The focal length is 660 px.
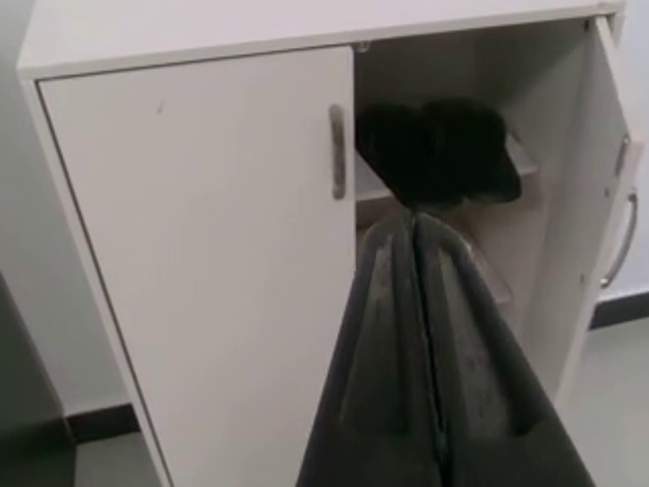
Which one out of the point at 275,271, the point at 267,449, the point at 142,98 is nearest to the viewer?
the point at 142,98

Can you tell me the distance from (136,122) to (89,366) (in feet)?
1.884

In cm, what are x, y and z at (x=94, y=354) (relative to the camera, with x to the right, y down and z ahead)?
(-32.0, 15.5, 95.0)

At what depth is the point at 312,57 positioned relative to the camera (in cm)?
49.0

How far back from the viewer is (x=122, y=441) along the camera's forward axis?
1.027m

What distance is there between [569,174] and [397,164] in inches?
6.47

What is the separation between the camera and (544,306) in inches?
27.85

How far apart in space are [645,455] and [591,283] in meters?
0.517

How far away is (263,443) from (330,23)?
18.29 inches

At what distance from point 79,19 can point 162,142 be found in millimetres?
117

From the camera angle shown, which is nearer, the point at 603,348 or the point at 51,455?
the point at 51,455

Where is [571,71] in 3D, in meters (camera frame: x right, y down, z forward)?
(0.215, -0.150, 0.588)

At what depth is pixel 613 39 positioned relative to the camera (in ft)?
1.750

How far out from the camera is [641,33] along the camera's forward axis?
853 mm

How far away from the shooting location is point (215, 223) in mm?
558

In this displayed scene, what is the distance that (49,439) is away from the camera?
0.902 m

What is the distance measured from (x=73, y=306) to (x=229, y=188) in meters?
0.451

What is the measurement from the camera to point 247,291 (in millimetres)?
609

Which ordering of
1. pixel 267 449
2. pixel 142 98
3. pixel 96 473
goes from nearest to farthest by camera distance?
pixel 142 98
pixel 267 449
pixel 96 473

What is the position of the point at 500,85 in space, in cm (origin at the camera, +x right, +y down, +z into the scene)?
(19.1, -17.2, 73.9)

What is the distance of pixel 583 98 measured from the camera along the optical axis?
575 mm

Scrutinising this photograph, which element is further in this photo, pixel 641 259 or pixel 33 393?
pixel 641 259
